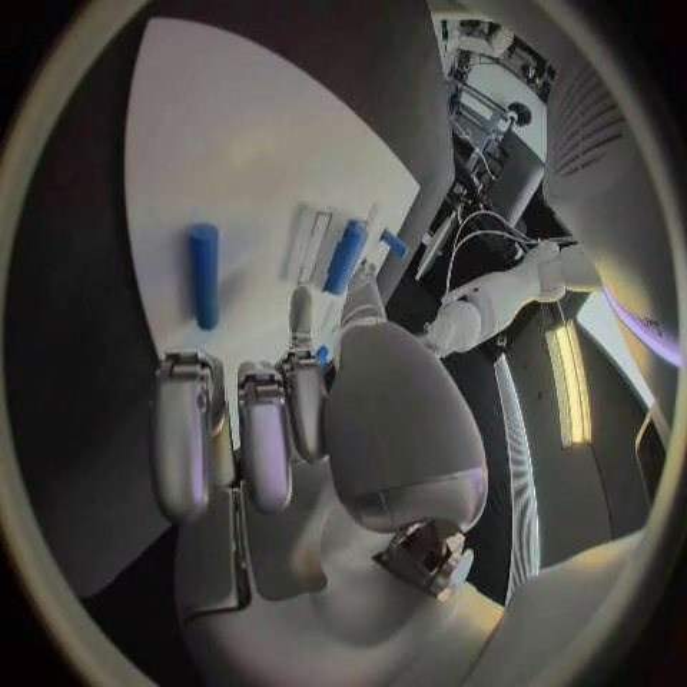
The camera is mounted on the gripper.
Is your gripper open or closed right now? Partly open
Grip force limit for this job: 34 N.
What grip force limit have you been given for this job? The grip force limit is 34 N.
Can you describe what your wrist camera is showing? A grey robotic hand reaches toward a white surface holding several blue pieces, with a white robot arm and some equipment in the background.
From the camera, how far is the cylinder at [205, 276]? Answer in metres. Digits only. 0.078
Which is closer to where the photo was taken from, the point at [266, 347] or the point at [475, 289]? point at [266, 347]
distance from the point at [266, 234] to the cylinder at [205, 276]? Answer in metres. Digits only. 0.055
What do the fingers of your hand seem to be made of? They seem to be made of smooth grey plastic or metal.
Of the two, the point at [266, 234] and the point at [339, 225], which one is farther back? point at [339, 225]
